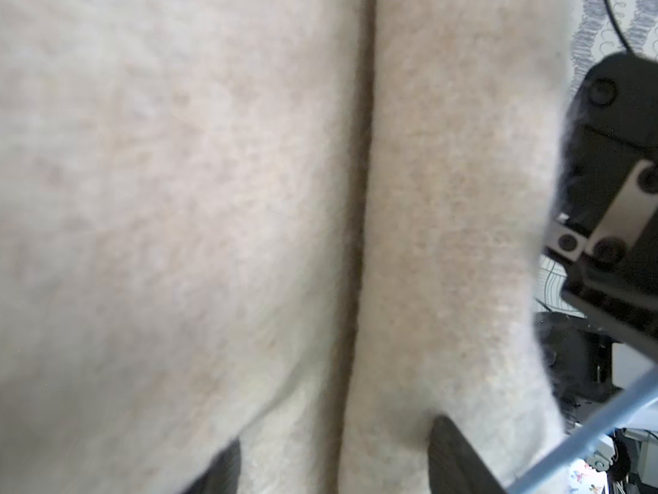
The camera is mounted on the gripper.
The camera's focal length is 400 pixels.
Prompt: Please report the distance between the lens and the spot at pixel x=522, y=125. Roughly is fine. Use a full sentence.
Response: The estimated depth of the spot at pixel x=522, y=125 from the camera is 9 cm.

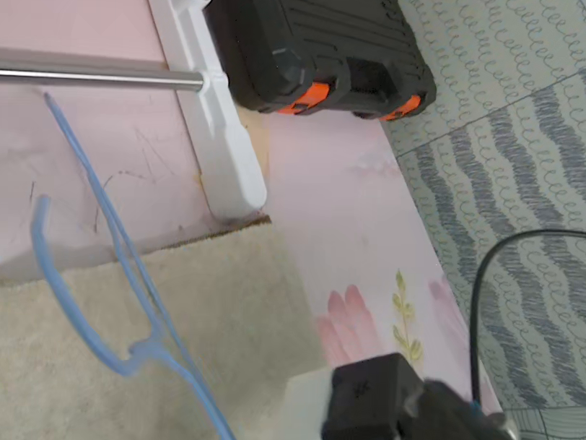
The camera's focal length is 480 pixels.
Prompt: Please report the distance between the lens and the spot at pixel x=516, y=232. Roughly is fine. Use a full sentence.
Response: The estimated depth of the spot at pixel x=516, y=232 from the camera is 74 cm.

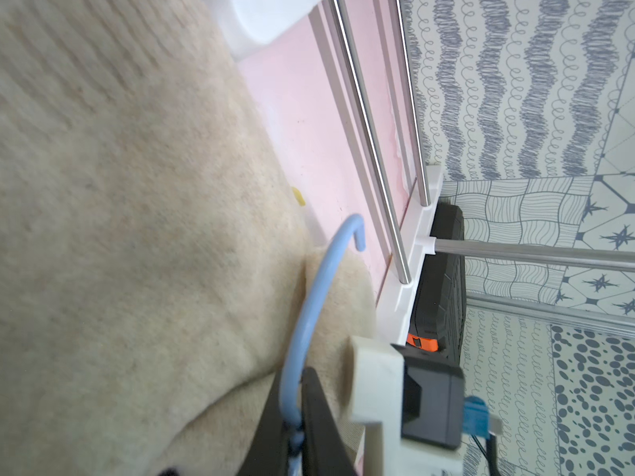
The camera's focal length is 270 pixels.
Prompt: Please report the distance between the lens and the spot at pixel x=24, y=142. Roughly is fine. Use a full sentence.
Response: The estimated depth of the spot at pixel x=24, y=142 from the camera is 6 cm.

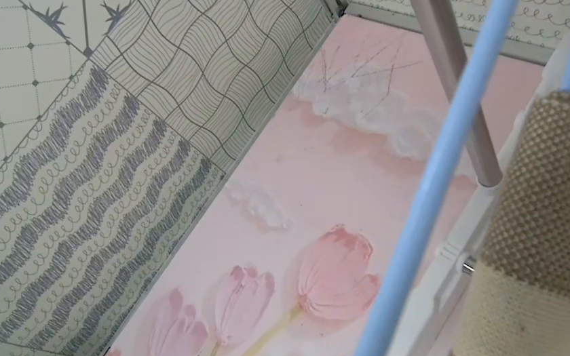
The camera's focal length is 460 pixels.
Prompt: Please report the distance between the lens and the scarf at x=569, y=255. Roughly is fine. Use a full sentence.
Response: The estimated depth of the scarf at x=569, y=255 from the camera is 14 cm.

